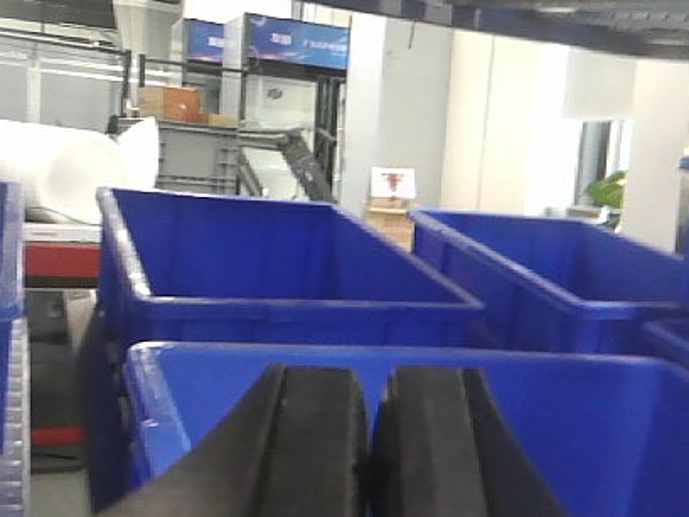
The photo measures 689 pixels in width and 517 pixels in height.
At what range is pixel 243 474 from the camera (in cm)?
9.1

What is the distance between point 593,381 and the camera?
0.71 meters

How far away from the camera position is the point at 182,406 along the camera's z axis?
0.61 meters

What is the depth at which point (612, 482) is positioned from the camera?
73.2 cm

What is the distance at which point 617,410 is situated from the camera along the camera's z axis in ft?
2.38

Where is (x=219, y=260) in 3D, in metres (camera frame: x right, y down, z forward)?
(-0.186, 0.002, 1.247)

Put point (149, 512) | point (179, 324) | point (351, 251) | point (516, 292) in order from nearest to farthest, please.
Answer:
point (149, 512) → point (179, 324) → point (516, 292) → point (351, 251)

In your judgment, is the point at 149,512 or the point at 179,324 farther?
the point at 179,324

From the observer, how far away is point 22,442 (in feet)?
2.28

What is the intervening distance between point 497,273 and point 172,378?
0.51 m

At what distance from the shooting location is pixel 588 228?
1.35 m

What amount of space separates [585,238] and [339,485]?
1327 millimetres

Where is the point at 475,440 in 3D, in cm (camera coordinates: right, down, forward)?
(1.6, 2.2, 10.2)

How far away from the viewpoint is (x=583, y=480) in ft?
2.37

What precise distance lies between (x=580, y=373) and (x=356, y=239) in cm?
54.3

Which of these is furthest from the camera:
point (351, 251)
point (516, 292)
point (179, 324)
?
point (351, 251)

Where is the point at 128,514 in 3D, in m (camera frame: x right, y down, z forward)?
(-0.021, 0.024, 0.081)

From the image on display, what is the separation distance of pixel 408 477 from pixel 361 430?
0.058ft

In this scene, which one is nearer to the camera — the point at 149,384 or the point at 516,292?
the point at 149,384

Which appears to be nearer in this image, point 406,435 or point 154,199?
point 406,435

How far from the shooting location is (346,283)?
122.8cm

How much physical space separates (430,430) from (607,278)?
126.2 cm

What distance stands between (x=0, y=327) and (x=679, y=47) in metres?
1.02
